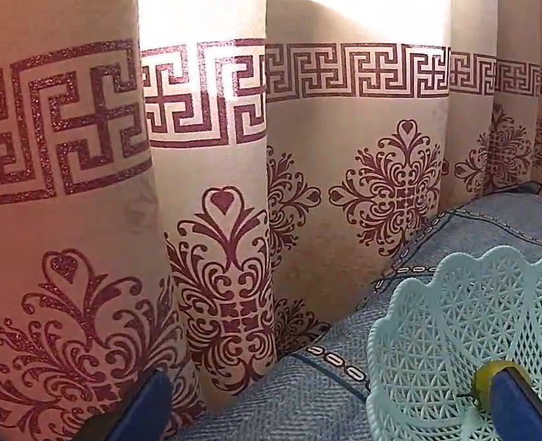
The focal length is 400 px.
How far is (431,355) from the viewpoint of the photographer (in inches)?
7.79

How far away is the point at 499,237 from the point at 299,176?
0.20 meters

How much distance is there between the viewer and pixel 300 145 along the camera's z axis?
35.9cm

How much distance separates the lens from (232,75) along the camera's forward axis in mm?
175

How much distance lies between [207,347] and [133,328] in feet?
0.28

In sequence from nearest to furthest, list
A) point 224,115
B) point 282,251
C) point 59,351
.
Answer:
point 59,351
point 224,115
point 282,251

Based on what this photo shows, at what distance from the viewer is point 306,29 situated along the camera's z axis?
1.050 ft

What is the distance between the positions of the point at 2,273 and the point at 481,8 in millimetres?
500

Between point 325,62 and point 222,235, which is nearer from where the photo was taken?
point 222,235

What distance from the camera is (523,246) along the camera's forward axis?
13.04 inches

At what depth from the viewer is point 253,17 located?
174 millimetres

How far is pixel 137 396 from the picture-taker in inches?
3.58

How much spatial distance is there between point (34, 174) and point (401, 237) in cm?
33.8

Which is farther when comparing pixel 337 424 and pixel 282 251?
pixel 282 251

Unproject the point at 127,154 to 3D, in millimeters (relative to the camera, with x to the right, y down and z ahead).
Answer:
(-51, -24, 136)

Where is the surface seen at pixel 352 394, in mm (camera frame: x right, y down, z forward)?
(43, 94, 201)

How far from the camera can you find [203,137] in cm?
18.4

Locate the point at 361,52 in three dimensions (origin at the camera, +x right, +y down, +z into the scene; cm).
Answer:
(7.5, -14.9, 32.5)

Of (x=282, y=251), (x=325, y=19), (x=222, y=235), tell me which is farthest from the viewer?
(x=282, y=251)

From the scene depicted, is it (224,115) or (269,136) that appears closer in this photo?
(224,115)

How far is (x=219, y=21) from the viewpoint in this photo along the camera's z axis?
0.550 ft

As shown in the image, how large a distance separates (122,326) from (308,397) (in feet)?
0.35

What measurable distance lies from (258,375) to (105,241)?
0.14m
